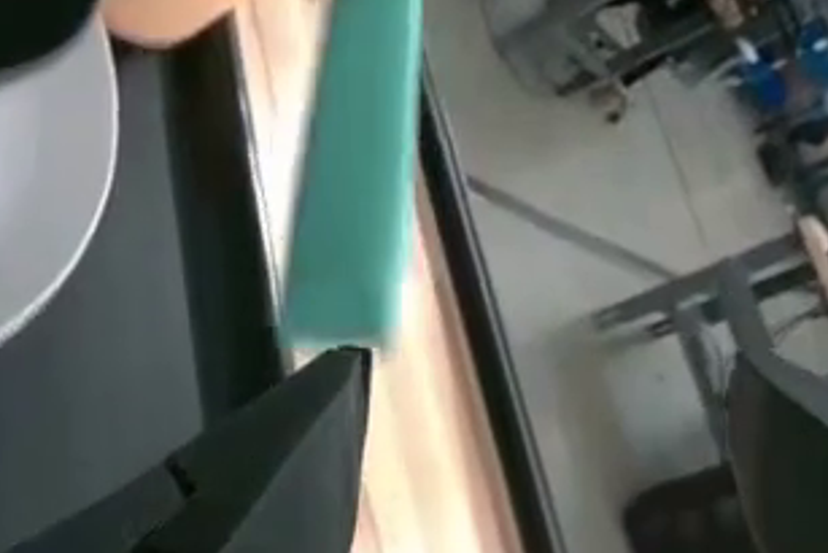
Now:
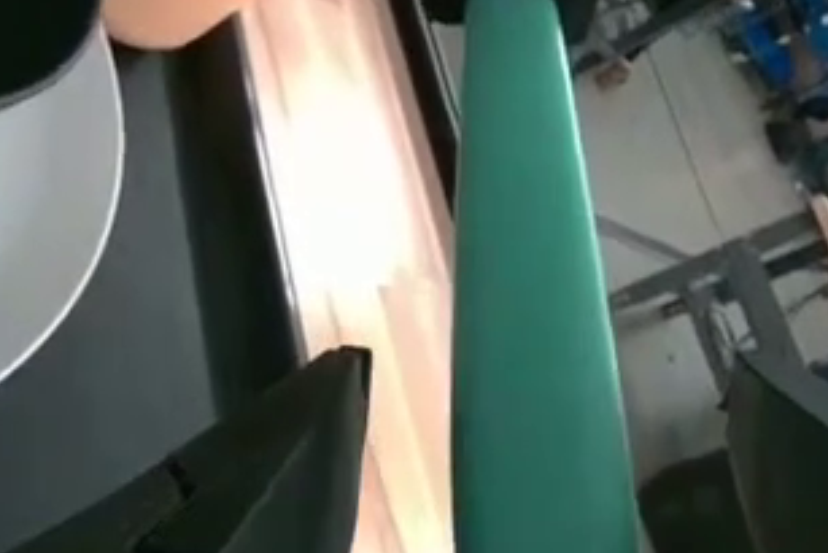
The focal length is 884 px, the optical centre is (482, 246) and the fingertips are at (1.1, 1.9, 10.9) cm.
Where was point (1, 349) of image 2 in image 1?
out of view
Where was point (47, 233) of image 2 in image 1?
[42, 208]
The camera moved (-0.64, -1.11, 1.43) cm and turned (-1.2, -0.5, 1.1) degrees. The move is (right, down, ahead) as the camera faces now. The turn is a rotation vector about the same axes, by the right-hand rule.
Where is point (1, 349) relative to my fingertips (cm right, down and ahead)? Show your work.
In image 1: out of view, so can't triangulate
Estimated depth: about 23.4 cm
Right of the camera: about -12.9 cm
Down from the camera: about 2.8 cm
Offset = (right, down, depth) - fingertips = (-12.9, 2.8, 23.4) - (1.1, 1.9, 10.9) = (-14.0, 0.9, 12.5) cm
If I closed now, would that point be between the fingertips? no
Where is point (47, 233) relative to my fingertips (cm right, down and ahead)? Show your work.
In image 1: (42, 208)
Lens distortion: small
Corrected for the turn = (42, 208) rotated by (1.2, 0.5, -1.1) degrees = (50, 198)
Parallax in y = 198 - 233 = -35 px
Pixels from centre = 198 - 246 = -48 px
Depth = (focal length * move down - pixels from centre * move ahead) / parallax = (884 * (-1.11) - (-48) * 1.43) / (-35) = (-981.24 - (-68.64)) / (-35) = -912.6 / (-35) = 26.1 cm
Right of the camera: about -13.0 cm
Down from the camera: about -0.4 cm
Offset = (right, down, depth) - fingertips = (-13.0, -0.4, 26.1) - (1.1, 1.9, 10.9) = (-14.1, -2.3, 15.2) cm
If I closed now, would that point be between the fingertips? no
